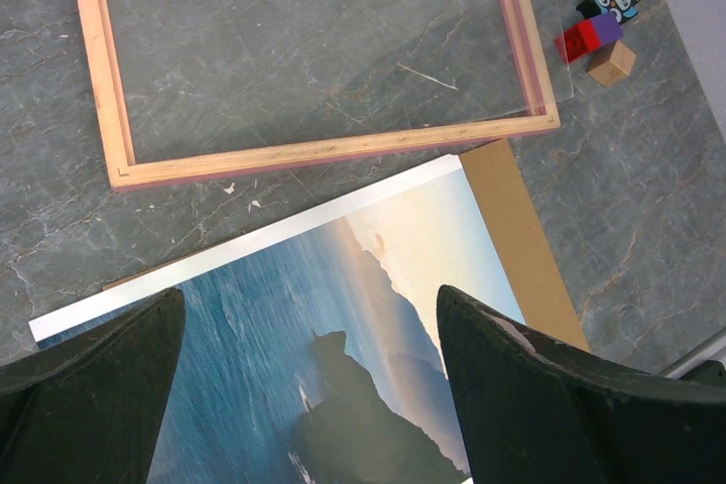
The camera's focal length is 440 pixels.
1. Please estimate how far the backing board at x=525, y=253 lies ahead of the gripper tips along its pointing axis. Measure in centimeters. Tell me briefly.
Roughly 18.9 centimeters ahead of the tips.
2. how far sideways is the backing board from the tool tip
Measure in centimeters. Tell me briefly.
It comes to 21.7 centimeters right.
